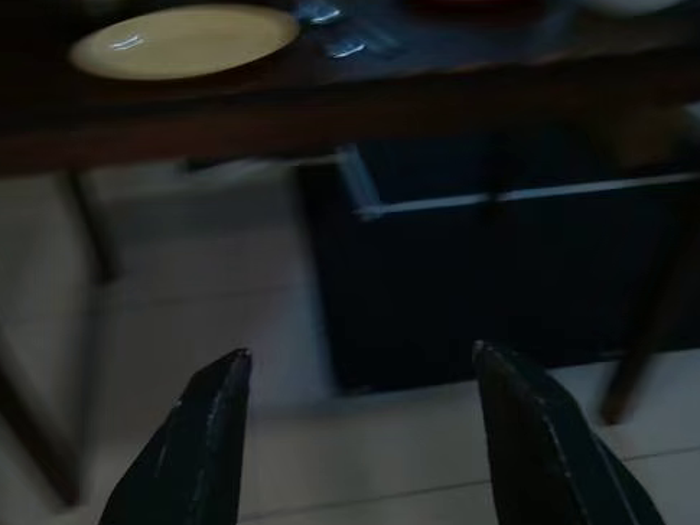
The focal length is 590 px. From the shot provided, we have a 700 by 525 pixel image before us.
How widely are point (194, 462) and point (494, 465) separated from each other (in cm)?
5.0

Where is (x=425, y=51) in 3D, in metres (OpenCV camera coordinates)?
(0.076, -0.217, 0.617)

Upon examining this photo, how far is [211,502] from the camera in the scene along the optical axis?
0.235 feet

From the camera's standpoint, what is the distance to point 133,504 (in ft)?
0.23

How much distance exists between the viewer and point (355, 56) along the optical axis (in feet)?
2.00

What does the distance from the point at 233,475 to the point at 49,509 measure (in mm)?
1060

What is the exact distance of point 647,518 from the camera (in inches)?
2.73

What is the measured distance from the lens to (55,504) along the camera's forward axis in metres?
0.93

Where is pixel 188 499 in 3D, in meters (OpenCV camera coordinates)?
(-0.020, 0.029, 0.069)

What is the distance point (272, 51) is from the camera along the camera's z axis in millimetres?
616

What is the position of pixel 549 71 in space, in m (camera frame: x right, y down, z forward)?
(0.193, -0.186, 0.593)

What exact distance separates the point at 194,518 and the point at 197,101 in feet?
1.72

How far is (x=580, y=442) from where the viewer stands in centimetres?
7.8

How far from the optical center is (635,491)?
0.239ft

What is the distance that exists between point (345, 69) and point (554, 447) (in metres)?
0.55

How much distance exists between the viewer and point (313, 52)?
62.1 cm

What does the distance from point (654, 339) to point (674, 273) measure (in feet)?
0.41
